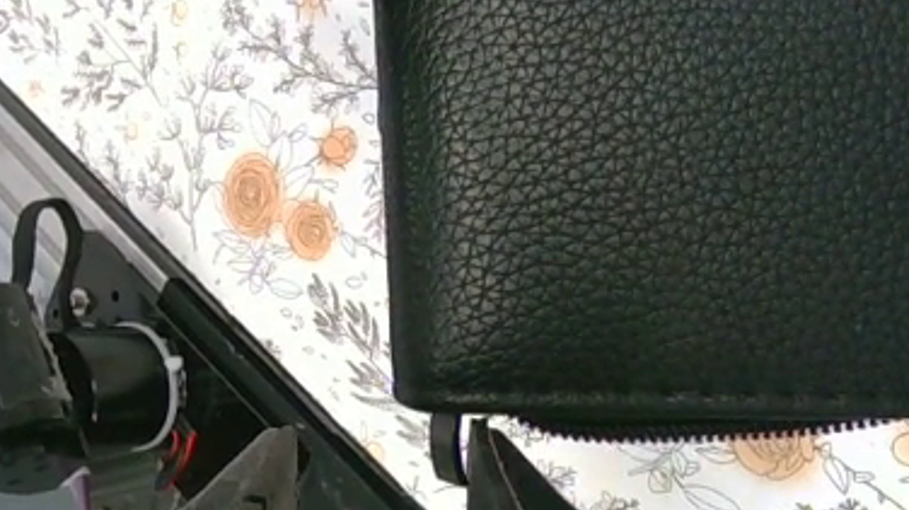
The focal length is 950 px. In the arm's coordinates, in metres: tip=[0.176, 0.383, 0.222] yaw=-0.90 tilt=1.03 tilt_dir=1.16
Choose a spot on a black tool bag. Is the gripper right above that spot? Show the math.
Black tool bag: pixel (745, 15)
Going straight down, the gripper lands at: (774, 379)
Offset right in the image: about 0.054 m (measured parallel to the ground, though from here the point appears left of the landing spot)
Offset up in the image: about 0.060 m
Image right, in the arm's axes = (cos(yaw), sin(yaw)) = (cos(-0.90), sin(-0.90)) = (0.622, -0.783)
Image up, in the arm's axes = (-sin(yaw), cos(yaw)) = (0.783, 0.622)
Move = offset right * image right + offset up * image up = 0.054 * (0.622, -0.783) + 0.060 * (0.783, 0.622) = (0.081, -0.005) m
New position = tip + move = (0.176, 0.383) + (0.081, -0.005) = (0.257, 0.378) m
Length of the move = sqrt(0.081^2 + (-0.005)^2) = 0.081 m
Lined up (within 0.02 m)? 0.081 >= 0.02, so no
